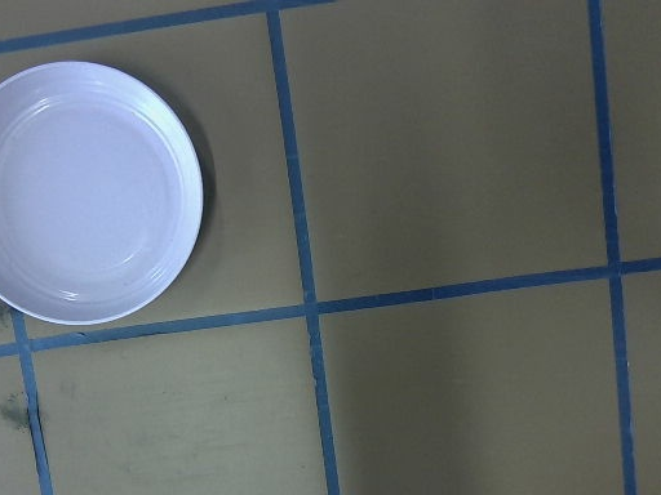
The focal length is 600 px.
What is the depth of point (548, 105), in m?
0.459
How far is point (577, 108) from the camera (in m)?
0.458
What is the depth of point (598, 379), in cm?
47.7
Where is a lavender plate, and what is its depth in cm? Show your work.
Pixel: (76, 192)
Edge pixels: (65, 62), (84, 323)
Size in pixels = √((84 - 65)² + (323 - 62)²) = 262 px
Physical size ≈ 19.9 cm
Depth = focal length × physical size / size in pixels = 600 × 19.9 / 262 = 45.6 cm
